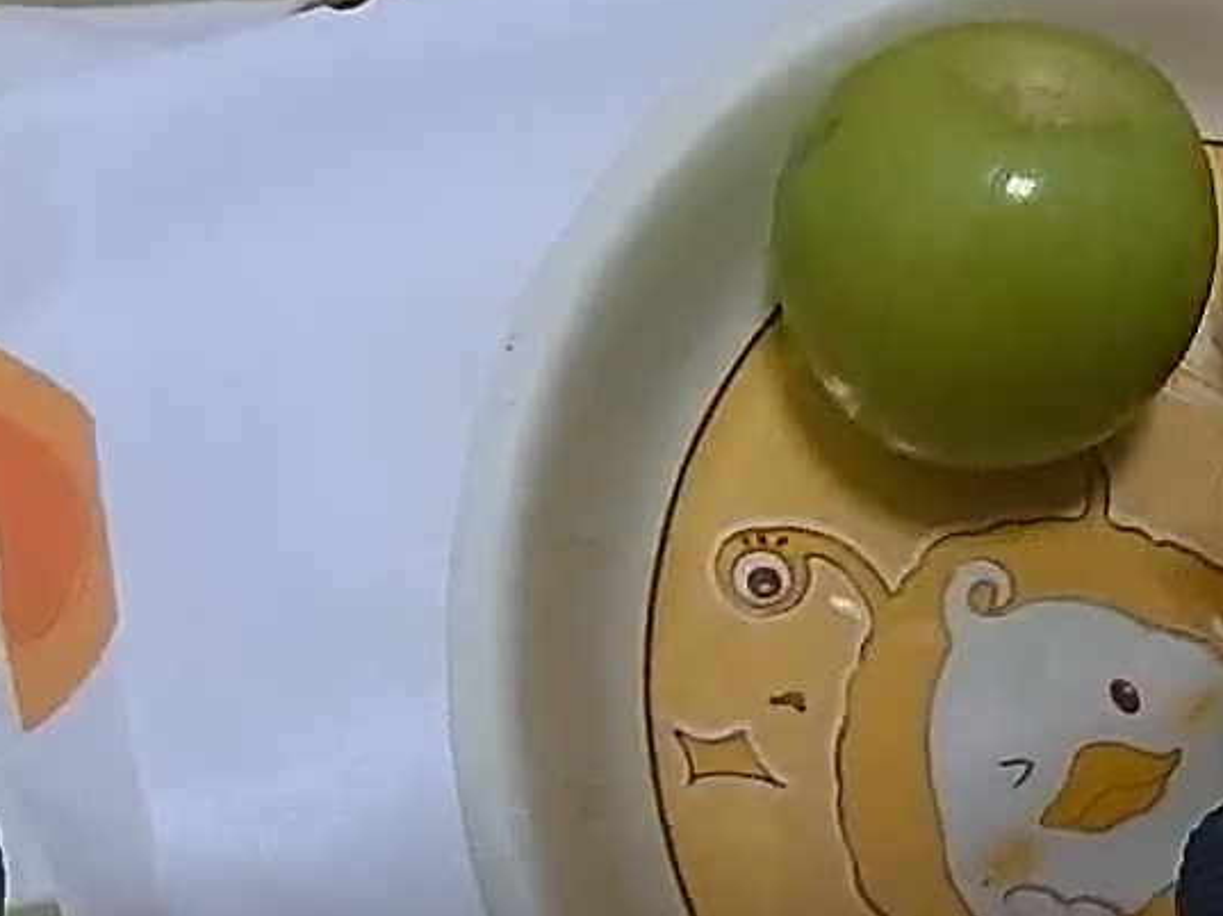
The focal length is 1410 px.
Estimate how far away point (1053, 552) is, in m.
0.168
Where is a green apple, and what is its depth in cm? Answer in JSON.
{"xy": [991, 210], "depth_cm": 13.9}
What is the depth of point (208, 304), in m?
0.198
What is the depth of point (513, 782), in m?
0.129
